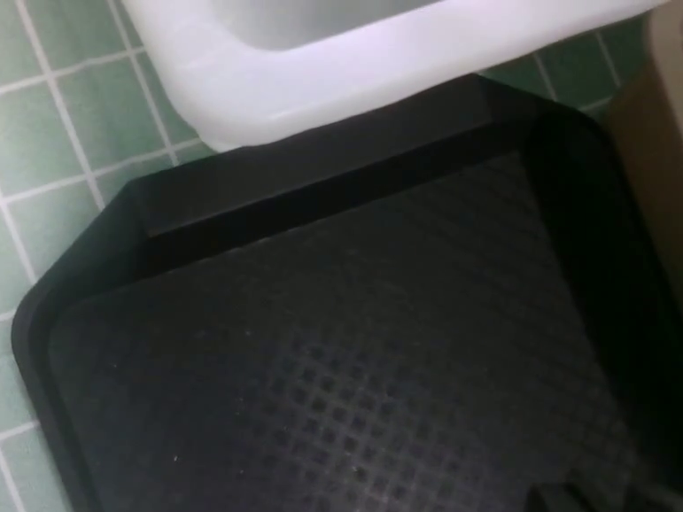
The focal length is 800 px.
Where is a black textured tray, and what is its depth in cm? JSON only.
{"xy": [298, 399], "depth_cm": 37.4}
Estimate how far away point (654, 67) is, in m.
0.334
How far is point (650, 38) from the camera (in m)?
0.330
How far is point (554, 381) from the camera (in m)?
0.404
